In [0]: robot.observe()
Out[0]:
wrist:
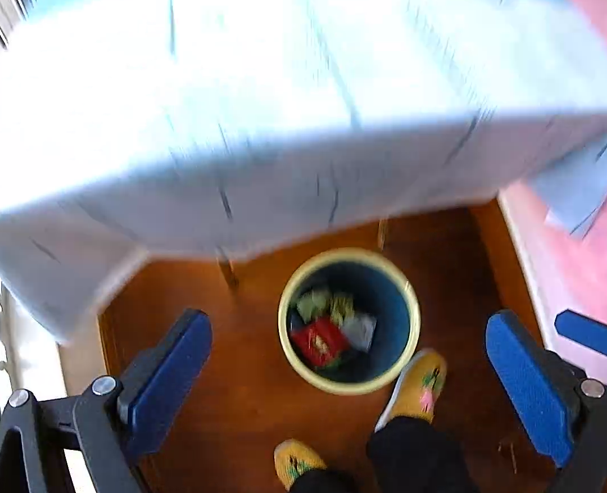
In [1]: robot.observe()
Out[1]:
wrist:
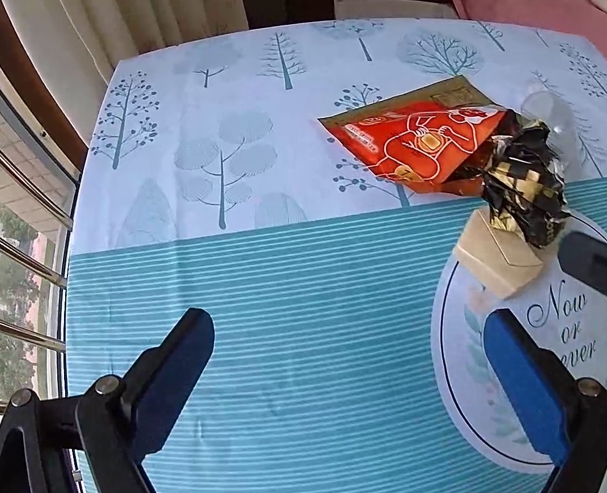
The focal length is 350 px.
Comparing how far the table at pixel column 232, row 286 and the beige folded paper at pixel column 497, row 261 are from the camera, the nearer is the beige folded paper.
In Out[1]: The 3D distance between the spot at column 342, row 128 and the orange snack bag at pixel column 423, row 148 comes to 6.7 cm.
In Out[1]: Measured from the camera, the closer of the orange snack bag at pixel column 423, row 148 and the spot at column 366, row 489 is the spot at column 366, row 489.
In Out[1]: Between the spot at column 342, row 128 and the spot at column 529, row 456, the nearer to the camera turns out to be the spot at column 529, row 456.
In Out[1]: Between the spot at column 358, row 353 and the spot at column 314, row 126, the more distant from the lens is the spot at column 314, row 126.
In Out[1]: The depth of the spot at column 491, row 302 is 20.3 cm.
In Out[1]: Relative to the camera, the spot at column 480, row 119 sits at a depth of 21.0 cm.
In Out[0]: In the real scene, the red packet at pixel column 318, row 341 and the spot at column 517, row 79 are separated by 62.5 cm, point to point.
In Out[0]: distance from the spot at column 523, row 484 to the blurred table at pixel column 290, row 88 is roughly 115.0 cm
